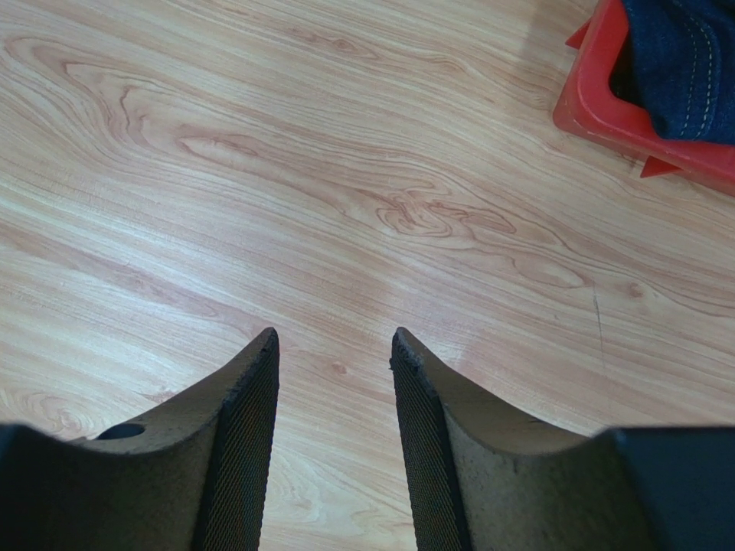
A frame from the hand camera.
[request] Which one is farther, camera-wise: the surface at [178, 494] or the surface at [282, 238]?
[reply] the surface at [282, 238]
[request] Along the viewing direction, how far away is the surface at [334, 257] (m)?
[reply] 0.298 m
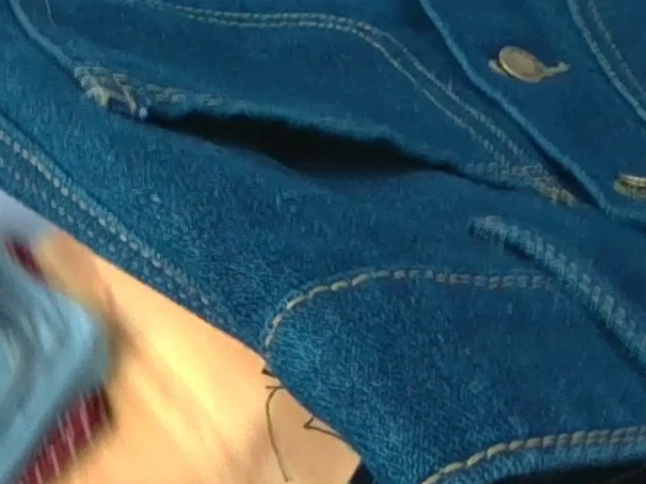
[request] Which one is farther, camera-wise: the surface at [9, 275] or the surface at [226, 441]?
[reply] the surface at [9, 275]
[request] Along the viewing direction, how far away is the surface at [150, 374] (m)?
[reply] 0.693 m
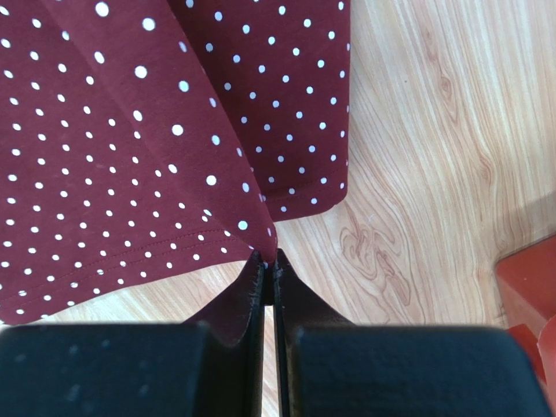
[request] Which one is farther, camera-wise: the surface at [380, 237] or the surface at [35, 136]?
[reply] the surface at [380, 237]
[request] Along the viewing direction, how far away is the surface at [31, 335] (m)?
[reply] 0.033 m
